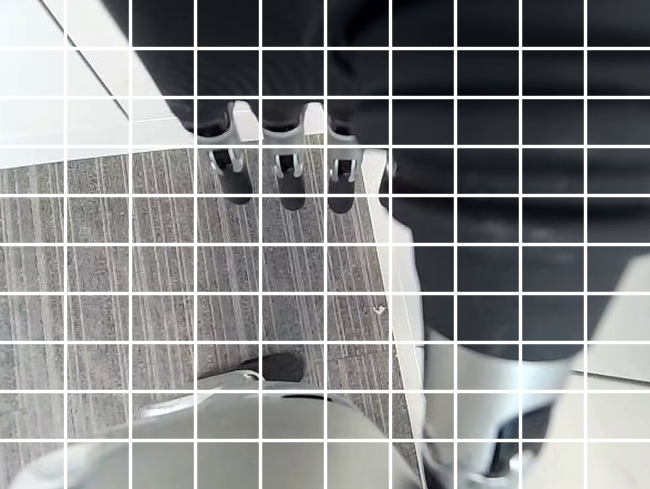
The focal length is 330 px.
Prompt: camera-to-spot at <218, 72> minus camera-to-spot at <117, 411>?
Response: Roughly -47.2 cm.

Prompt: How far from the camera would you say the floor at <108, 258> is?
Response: Roughly 57.0 cm.

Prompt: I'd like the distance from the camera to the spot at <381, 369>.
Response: Roughly 57.1 cm.

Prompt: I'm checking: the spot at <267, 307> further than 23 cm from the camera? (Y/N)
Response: Y.

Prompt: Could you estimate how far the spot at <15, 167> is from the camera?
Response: Roughly 57.4 cm.

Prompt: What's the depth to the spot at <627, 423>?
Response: Roughly 18.9 cm.

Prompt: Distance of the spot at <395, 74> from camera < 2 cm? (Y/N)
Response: N.

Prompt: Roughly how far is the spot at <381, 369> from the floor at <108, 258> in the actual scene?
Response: Roughly 49.4 cm.

